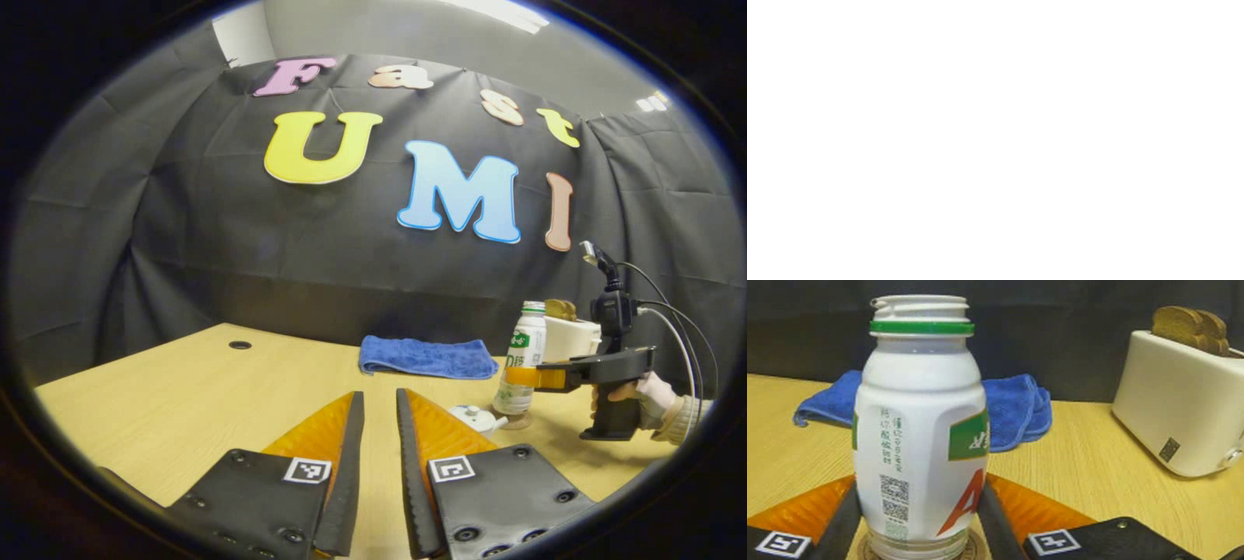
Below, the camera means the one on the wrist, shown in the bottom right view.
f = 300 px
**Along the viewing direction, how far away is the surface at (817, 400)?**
The range from the camera to the surface at (817, 400) is 33.8 centimeters.

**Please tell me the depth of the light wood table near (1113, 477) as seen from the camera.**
The z-distance from the camera to the light wood table near (1113, 477) is 28.4 centimeters.

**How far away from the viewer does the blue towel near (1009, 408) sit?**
Measured from the camera, the blue towel near (1009, 408) is 38.2 centimeters away.

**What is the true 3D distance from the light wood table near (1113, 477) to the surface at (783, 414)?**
The real-world distance between the light wood table near (1113, 477) and the surface at (783, 414) is approximately 43.8 centimeters.

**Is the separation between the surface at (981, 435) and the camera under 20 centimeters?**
yep

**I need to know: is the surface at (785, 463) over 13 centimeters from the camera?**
yep

